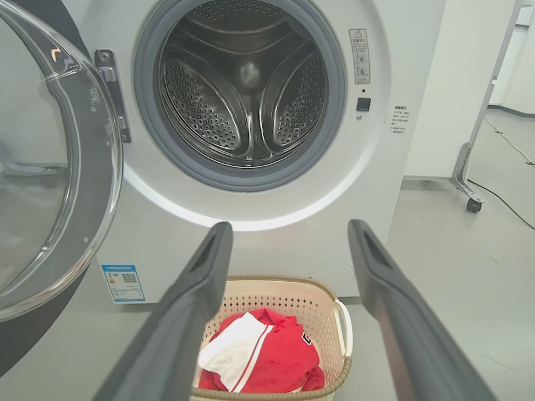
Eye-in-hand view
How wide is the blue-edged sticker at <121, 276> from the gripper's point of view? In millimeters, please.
68 mm
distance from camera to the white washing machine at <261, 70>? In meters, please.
0.534 m
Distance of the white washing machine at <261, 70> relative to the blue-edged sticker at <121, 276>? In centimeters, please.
49.6 cm
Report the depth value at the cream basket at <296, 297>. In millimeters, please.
589 mm
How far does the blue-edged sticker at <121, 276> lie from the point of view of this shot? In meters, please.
0.597 m
